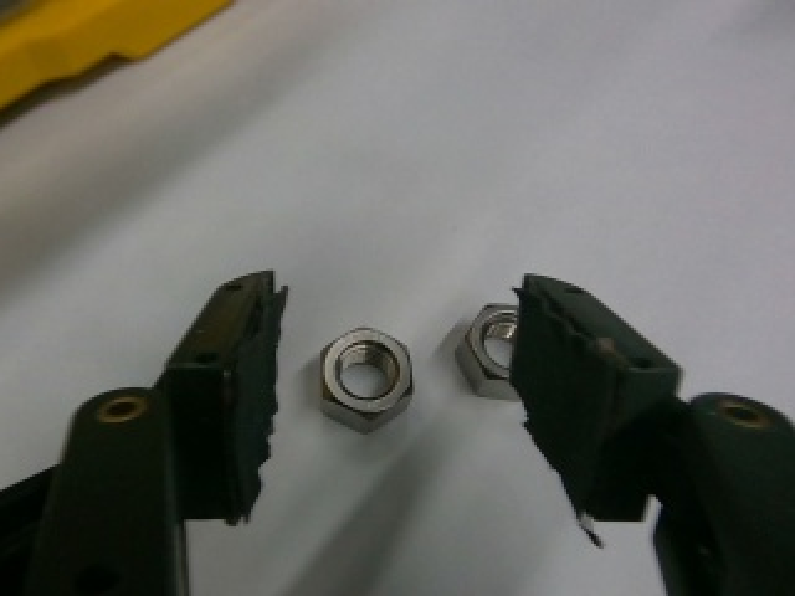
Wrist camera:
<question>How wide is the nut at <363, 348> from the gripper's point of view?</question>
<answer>Looks like 20 millimeters.</answer>
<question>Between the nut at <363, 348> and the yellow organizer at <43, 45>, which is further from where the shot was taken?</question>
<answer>The yellow organizer is the farther one.</answer>
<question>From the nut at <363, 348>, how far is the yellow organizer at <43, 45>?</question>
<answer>Straight line: 130 millimeters.</answer>
